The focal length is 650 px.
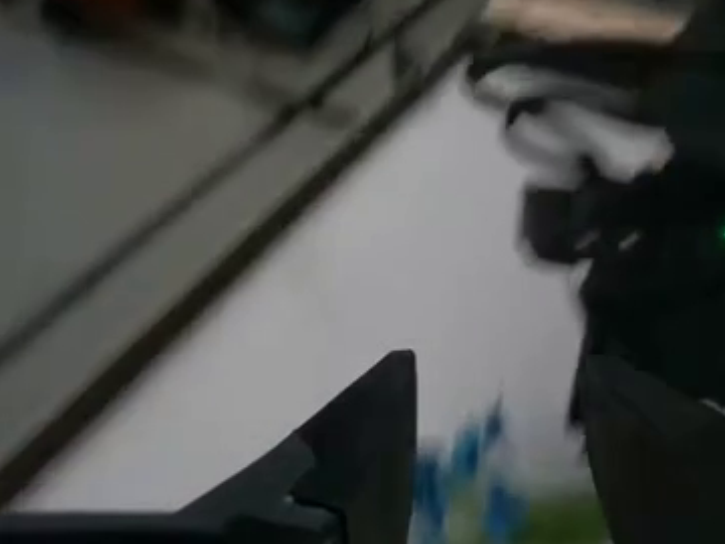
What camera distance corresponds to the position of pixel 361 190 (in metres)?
0.619

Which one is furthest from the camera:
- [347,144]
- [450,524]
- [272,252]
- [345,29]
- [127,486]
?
[345,29]

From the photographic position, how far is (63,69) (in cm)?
263.3

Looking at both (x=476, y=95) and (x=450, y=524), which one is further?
(x=476, y=95)

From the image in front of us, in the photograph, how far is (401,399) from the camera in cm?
8.6

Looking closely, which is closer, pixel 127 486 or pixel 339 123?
pixel 127 486

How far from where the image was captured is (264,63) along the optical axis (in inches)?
99.07

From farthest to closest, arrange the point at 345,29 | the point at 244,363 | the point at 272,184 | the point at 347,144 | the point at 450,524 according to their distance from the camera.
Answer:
1. the point at 345,29
2. the point at 272,184
3. the point at 347,144
4. the point at 244,363
5. the point at 450,524

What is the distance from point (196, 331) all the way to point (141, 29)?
2.613 metres

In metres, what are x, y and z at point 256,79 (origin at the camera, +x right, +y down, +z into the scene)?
(-0.376, -0.701, 2.441)

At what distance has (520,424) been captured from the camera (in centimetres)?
43.5

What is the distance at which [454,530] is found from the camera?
0.387 meters

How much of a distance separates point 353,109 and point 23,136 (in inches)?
43.82

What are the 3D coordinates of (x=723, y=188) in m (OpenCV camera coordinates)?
(0.156, -0.036, 0.263)

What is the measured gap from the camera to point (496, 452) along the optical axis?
423 mm

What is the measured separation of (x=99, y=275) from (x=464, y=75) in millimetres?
1378

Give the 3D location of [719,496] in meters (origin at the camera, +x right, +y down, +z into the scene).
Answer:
(0.035, 0.022, 0.060)

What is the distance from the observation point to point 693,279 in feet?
0.887

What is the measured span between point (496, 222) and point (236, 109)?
1.903 m

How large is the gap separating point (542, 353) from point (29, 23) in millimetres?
3091

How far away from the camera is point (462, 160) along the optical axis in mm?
631

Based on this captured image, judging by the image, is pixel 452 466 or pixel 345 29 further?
pixel 345 29

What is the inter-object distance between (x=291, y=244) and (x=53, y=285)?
1.449 meters
